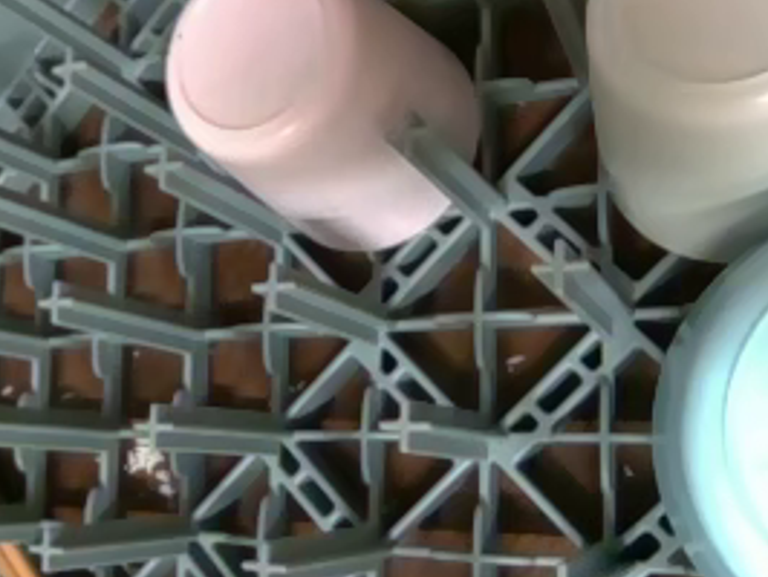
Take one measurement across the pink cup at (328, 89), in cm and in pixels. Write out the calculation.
Real span ≈ 6.2 cm
Opposite edges: (251, 193), (391, 6)
Span in the image = √((391 − 251)² + (193 − 6)²) = 234 px
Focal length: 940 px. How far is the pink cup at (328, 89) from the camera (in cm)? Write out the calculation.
Depth = focal length × real span ÷ span in the image = 940 × 6.2 ÷ 234 = 24.9 cm
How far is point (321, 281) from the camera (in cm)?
33.2
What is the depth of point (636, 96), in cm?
19.9
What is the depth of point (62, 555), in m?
0.307
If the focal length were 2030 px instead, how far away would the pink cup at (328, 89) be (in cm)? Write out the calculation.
Depth = focal length × real span ÷ span in the image = 2030 × 6.2 ÷ 234 = 53.8 cm
